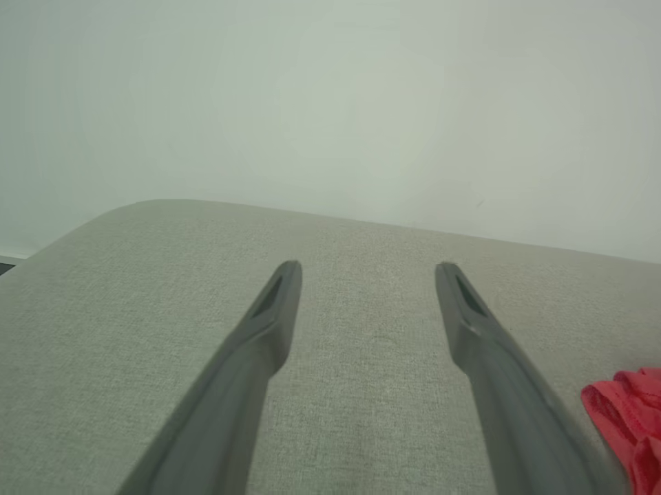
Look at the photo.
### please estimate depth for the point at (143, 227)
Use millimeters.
around 416 millimeters

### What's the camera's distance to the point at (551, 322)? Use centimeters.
around 29.0 centimeters

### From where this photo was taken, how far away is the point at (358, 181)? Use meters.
around 0.641 meters

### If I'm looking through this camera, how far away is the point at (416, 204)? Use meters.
around 0.651 meters

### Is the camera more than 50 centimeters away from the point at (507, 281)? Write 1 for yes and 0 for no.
0

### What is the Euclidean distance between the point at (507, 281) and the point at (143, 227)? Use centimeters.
around 42.9 centimeters

